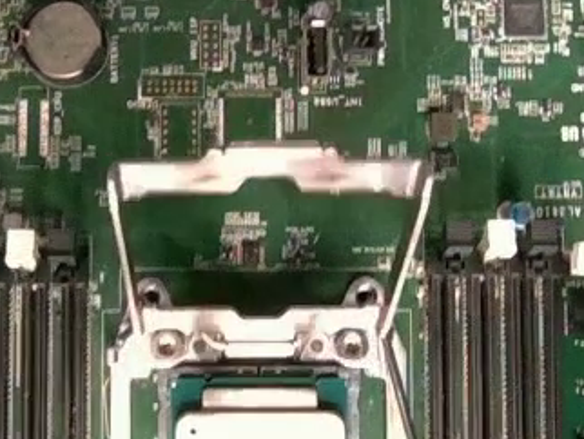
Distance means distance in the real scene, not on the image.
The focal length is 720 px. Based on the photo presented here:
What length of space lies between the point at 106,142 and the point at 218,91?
3.3cm

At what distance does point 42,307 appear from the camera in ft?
0.58

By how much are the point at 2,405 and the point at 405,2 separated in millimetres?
149

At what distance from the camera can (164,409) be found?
0.18 metres

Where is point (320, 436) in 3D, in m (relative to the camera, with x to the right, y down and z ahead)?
(0.006, 0.052, 0.175)

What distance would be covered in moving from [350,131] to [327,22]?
0.03 m

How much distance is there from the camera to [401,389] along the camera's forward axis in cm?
18.2

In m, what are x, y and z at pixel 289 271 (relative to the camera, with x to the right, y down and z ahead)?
(-0.001, 0.013, 0.188)

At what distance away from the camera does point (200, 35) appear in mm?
190

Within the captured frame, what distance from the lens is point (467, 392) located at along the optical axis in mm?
188

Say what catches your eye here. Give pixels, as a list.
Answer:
- cpu cover (267,176)

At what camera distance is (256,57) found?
0.19 meters

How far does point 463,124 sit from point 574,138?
1.18 inches

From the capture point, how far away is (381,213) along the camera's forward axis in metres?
0.19

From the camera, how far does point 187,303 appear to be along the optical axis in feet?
0.61
